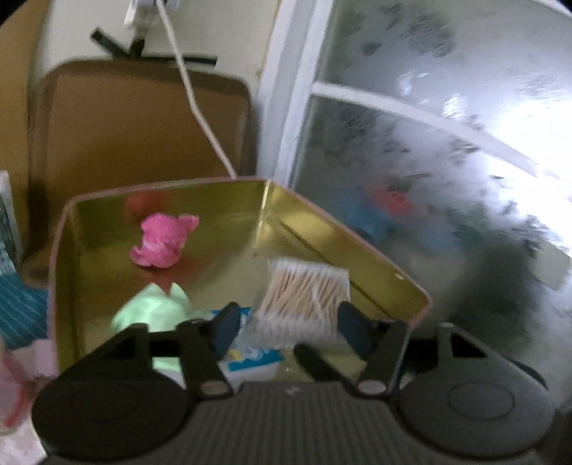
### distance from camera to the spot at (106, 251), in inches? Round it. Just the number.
11

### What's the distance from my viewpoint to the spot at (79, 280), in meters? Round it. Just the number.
0.23

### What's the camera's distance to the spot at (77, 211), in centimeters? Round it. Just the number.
25

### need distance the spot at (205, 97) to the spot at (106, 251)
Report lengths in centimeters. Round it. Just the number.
27

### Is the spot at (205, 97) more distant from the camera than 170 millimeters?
yes

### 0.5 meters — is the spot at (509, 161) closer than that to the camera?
yes

